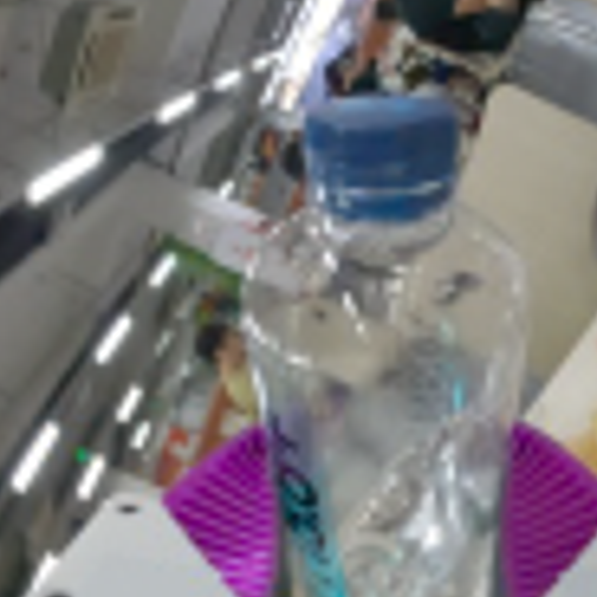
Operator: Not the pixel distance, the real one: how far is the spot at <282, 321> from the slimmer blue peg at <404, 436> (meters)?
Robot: Not found
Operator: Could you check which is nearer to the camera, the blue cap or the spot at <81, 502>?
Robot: The blue cap
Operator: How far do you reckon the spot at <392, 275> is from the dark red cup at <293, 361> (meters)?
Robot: No dark red cup in this image
